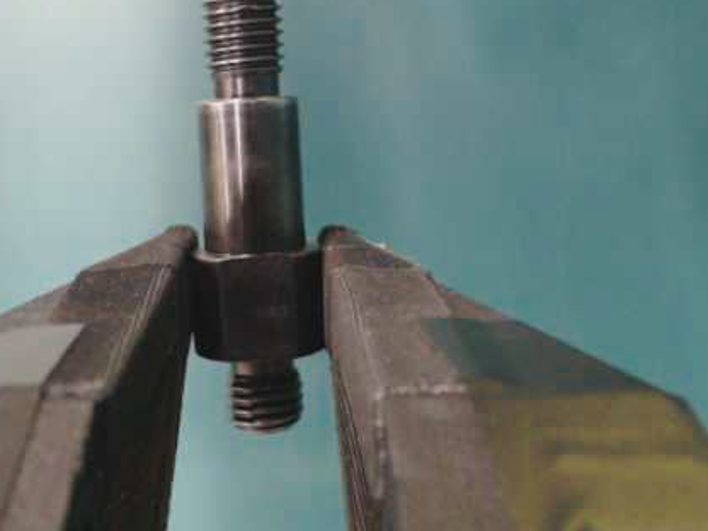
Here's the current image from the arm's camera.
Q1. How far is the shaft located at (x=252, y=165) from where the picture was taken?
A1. 15.3 cm.

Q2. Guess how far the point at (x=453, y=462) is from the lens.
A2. 7.5 cm.

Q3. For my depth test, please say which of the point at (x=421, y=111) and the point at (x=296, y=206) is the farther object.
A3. The point at (x=421, y=111).

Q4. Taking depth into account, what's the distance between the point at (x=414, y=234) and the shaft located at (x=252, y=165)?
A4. 7.2 cm.

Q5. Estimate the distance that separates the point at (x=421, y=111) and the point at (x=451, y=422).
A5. 15.2 cm.

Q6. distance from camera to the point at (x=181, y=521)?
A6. 21.4 cm.

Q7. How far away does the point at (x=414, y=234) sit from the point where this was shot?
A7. 22.0 cm.

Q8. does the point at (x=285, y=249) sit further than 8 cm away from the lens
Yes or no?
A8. Yes.

